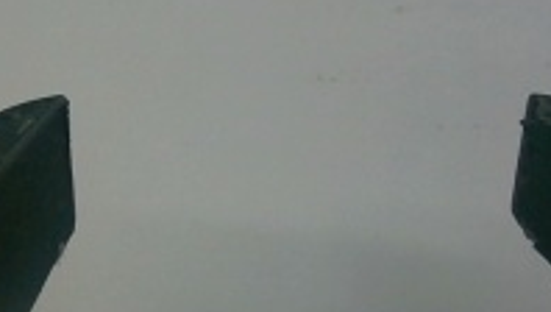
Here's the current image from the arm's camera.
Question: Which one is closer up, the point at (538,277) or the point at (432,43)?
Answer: the point at (538,277)

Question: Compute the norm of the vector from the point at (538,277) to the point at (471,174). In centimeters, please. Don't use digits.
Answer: four centimetres

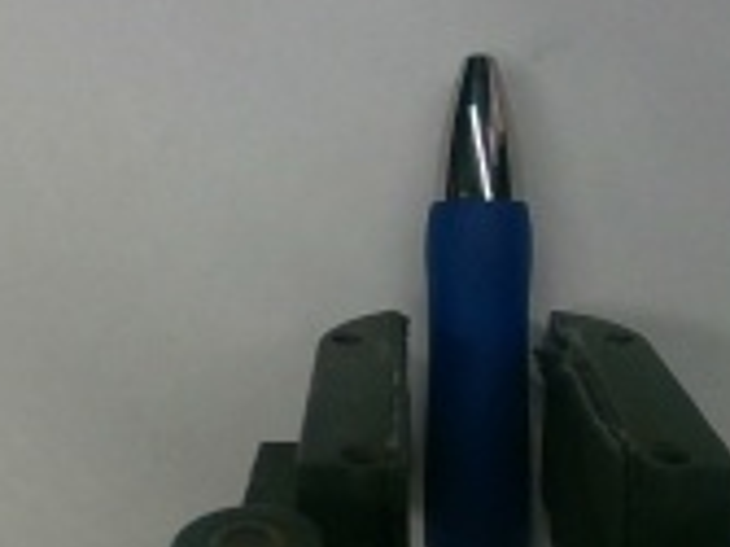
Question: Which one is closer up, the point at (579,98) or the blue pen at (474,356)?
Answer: the blue pen at (474,356)

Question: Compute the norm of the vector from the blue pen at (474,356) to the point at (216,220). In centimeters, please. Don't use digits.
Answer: four centimetres

